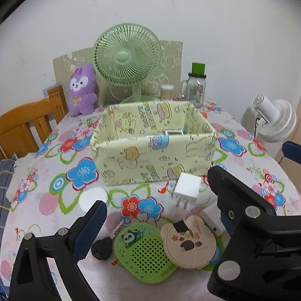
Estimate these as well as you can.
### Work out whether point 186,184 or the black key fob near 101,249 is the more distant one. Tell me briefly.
My answer is point 186,184.

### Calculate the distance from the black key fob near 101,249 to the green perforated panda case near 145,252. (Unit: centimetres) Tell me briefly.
The distance is about 6 centimeters.

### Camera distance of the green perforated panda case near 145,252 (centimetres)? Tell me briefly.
15 centimeters or so.

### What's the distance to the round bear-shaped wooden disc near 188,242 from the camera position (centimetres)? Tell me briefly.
Roughly 15 centimeters.

